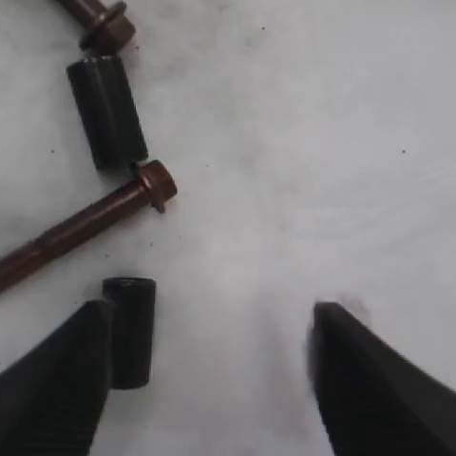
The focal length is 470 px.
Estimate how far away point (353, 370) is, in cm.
9.2
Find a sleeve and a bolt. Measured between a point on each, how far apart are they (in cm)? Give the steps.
Sleeve: at (130, 331), depth ≈ 15.2 cm
Bolt: at (66, 233), depth ≈ 14.8 cm
Gap in the image plane ≈ 3.7 cm
Depth gap = 15.2 − 14.8 = 0.4 cm
Distance = √(gap in the image plane² + depth gap²) = √(3.7² + 0.4²) = 3.7 cm
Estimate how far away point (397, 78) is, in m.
0.201
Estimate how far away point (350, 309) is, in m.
0.203
